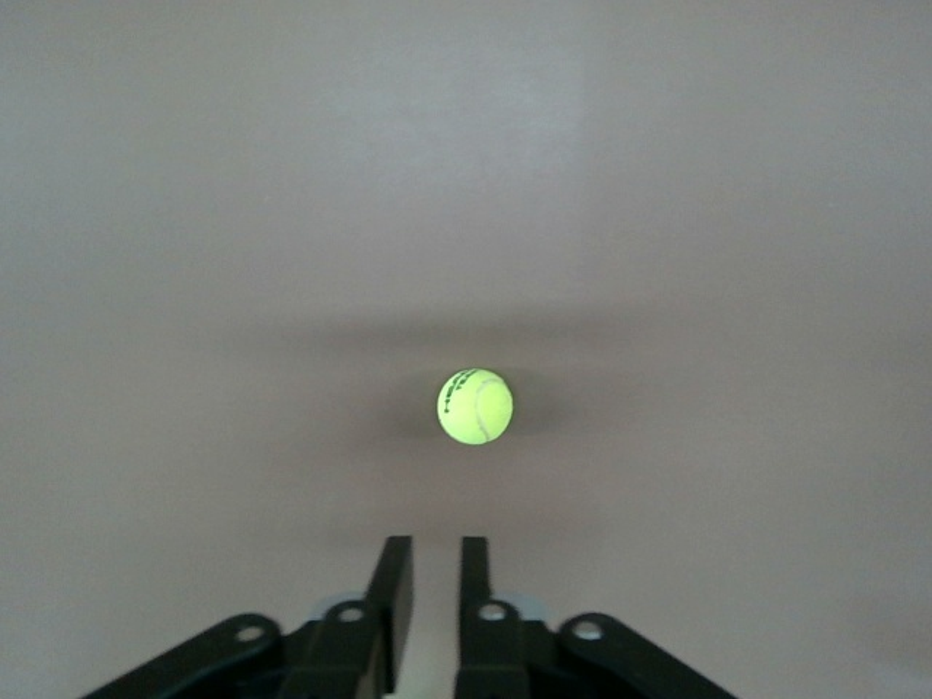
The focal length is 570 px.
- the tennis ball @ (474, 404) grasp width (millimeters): 64
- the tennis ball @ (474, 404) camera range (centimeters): 47
